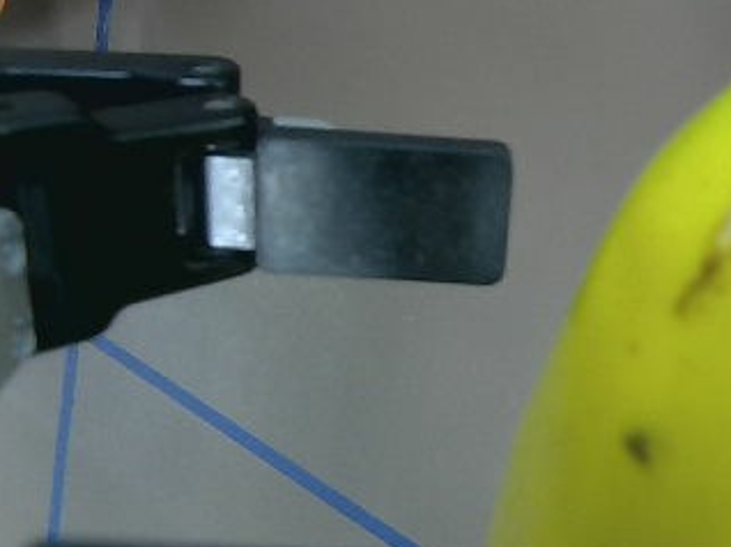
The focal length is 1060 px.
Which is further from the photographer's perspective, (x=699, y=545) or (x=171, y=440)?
(x=171, y=440)

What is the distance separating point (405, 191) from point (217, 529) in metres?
0.504

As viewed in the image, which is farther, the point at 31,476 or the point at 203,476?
the point at 31,476

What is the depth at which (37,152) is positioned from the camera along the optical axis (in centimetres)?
14.1

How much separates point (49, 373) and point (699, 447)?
63.0 centimetres

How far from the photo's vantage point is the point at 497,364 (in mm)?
466

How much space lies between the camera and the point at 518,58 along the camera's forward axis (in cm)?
42.1

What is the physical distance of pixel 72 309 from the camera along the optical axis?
152 mm

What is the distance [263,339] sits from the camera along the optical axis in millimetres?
558

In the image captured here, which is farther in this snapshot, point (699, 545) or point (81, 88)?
point (81, 88)

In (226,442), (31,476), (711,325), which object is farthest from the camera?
(31,476)

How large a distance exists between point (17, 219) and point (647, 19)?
0.296 metres

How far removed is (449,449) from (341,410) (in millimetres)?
65

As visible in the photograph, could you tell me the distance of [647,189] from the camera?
0.348 feet

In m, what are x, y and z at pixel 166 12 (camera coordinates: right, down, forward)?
(-0.100, -0.132, 0.545)

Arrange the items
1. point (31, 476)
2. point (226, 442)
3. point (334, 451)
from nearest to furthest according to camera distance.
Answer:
1. point (334, 451)
2. point (226, 442)
3. point (31, 476)

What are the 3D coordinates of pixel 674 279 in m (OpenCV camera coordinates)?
(0.029, 0.001, 0.098)

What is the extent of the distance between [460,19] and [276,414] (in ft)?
0.780

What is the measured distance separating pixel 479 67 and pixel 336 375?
0.178 m

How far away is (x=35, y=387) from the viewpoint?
70.2 centimetres

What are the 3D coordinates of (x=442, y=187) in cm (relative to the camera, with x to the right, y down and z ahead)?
(1.1, -1.2, 14.9)

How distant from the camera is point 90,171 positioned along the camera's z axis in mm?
145

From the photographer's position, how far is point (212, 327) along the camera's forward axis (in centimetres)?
58.2
